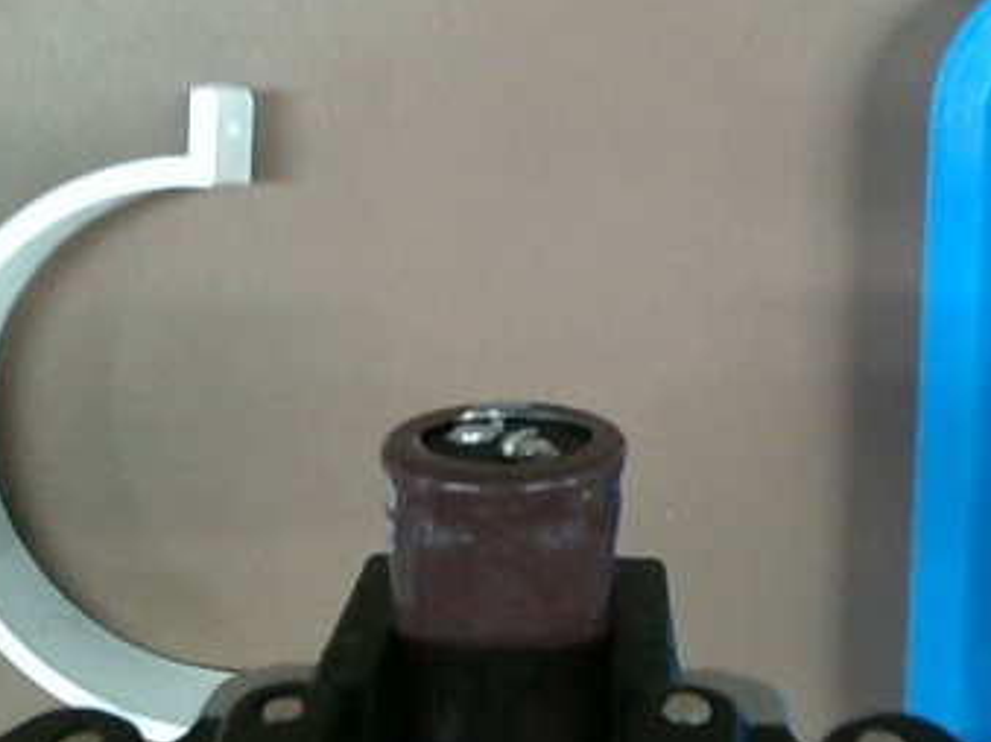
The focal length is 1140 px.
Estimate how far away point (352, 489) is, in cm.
32.5
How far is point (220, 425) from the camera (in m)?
0.325
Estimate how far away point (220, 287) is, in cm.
31.9
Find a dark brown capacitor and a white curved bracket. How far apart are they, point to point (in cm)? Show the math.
Dark brown capacitor: at (504, 492), depth ≈ 12.7 cm
White curved bracket: at (89, 667), depth ≈ 32.1 cm
Gap in the image plane ≈ 16.2 cm
Depth gap = 32.1 − 12.7 = 19.4 cm
Distance = √(gap in the image plane² + depth gap²) = √(16.2² + 19.4²) = 25.3 cm
